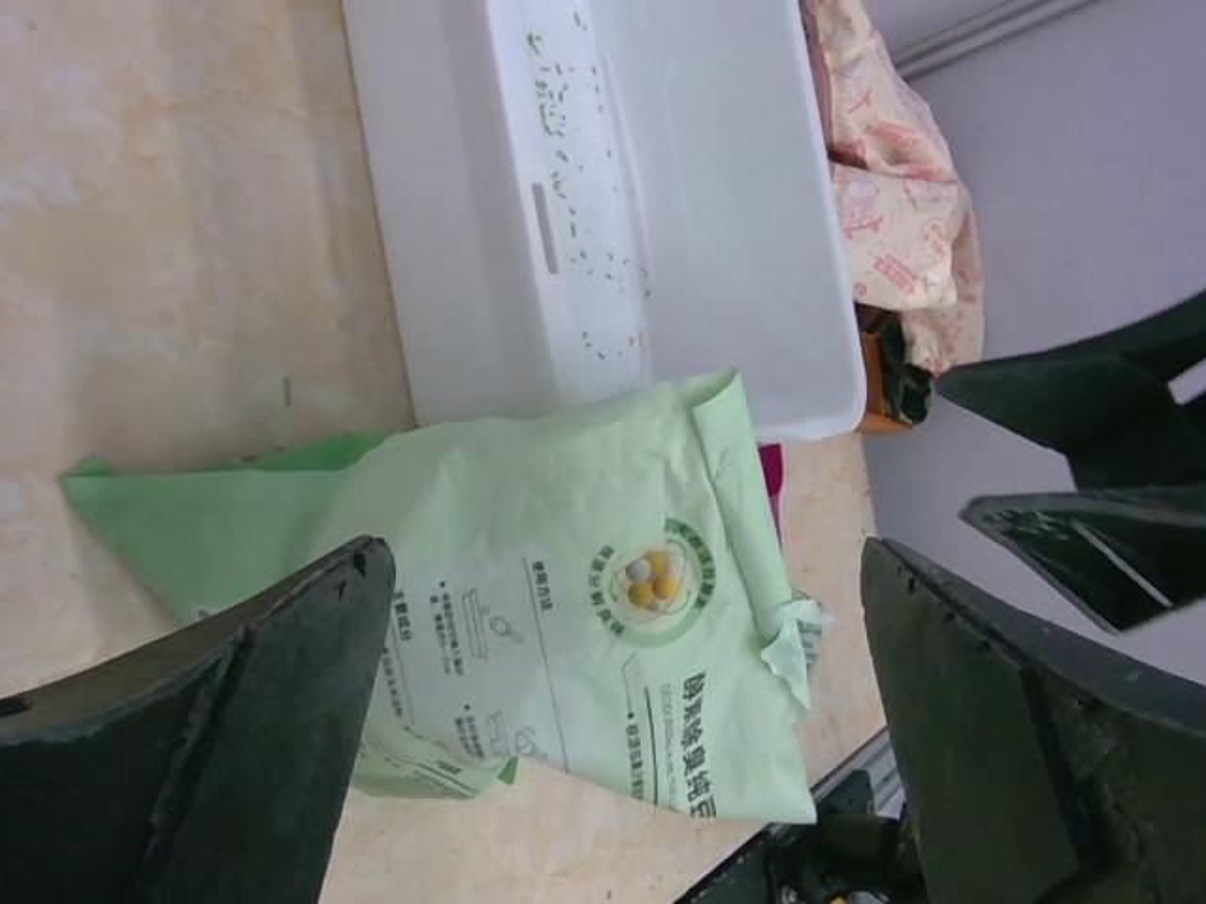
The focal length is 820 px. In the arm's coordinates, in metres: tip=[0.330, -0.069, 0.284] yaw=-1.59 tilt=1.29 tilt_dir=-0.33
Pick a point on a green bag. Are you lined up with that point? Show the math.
Green bag: pixel (602, 639)
Spot straight below the gripper: (129, 626)
Offset right in the image ≈ 0.107 m
Offset up in the image ≈ -0.005 m
Image right, in the arm's axes = (cos(yaw), sin(yaw)) = (cos(-1.59), sin(-1.59)) = (-0.019, -1.000)
Image up, in the arm's axes = (-sin(yaw), cos(yaw)) = (1.000, -0.019)
Move = offset right · image right + offset up · image up = 0.107 · (-0.019, -1.000) + (-0.005) · (1.000, -0.019) = (-0.007, -0.107) m
Goal = tip + move = (0.330, -0.069) + (-0.007, -0.107) = (0.323, -0.176) m
Distance to move = √((-0.007)² + (-0.107)²) = 0.107 m
Lined up (within 0.02 m)? 0.107 ≥ 0.02, so no
